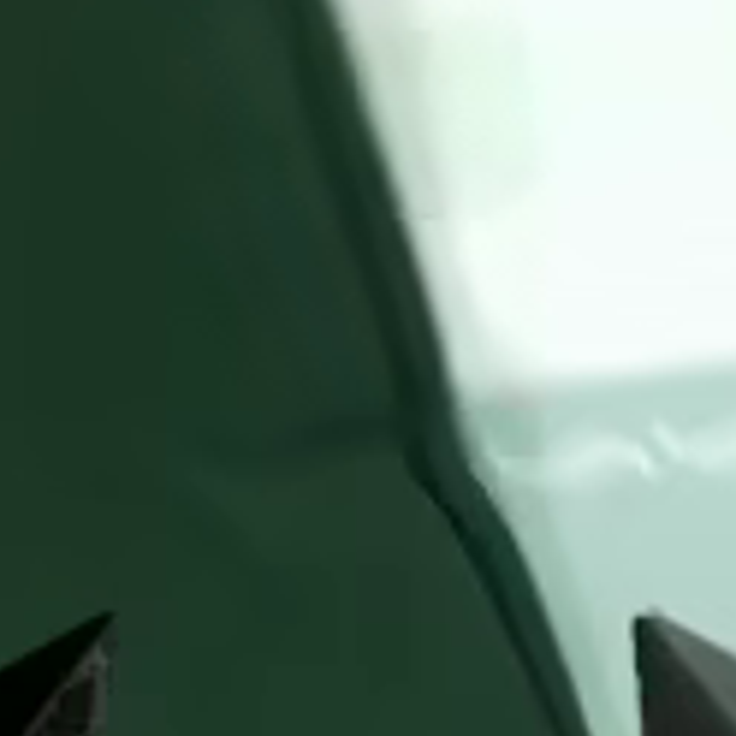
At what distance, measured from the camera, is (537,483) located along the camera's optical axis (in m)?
0.300

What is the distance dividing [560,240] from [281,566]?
11.1 cm

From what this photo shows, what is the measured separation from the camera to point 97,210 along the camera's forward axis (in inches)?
12.11

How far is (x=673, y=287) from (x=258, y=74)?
97 millimetres

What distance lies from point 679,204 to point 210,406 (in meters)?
0.117

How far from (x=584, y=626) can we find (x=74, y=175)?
15.5 cm

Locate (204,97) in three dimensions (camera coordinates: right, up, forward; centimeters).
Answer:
(-3.5, 5.8, 29.1)

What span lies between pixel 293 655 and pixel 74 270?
11.1cm

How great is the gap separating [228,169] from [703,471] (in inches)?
4.73

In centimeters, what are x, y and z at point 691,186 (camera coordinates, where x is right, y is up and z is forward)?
(6.3, 3.5, 26.7)

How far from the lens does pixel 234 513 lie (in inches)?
12.96

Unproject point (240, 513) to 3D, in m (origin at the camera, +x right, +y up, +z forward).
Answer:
(-0.031, -0.035, 0.329)

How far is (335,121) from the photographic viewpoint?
285mm

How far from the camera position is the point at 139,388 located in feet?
1.052

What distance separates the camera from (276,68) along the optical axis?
28.5 centimetres

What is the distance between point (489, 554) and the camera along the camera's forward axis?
312 mm

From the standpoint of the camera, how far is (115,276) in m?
0.312

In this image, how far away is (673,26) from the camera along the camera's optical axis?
25.7 centimetres
